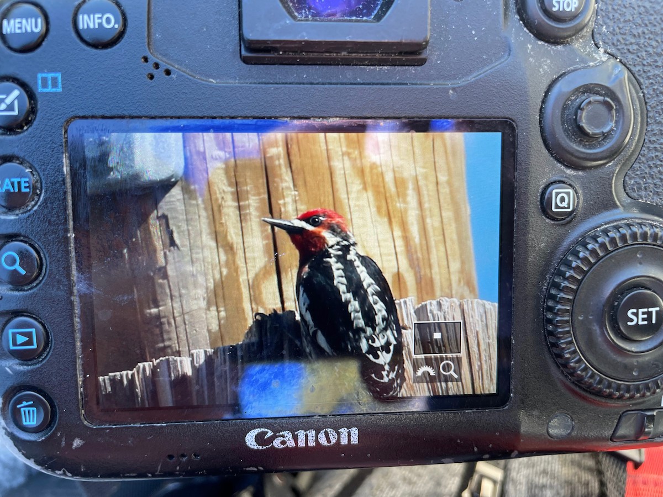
the displayed photo at pixel (x=284, y=265) distance from viewpoint - 4 inches.
line length the displayed photo at pixel (x=284, y=265) to the canon logo at pixel (x=300, y=438) - 1 inch.
larger object (the canon logo at pixel (x=300, y=438) vs the displayed photo at pixel (x=284, y=265)) - The displayed photo.
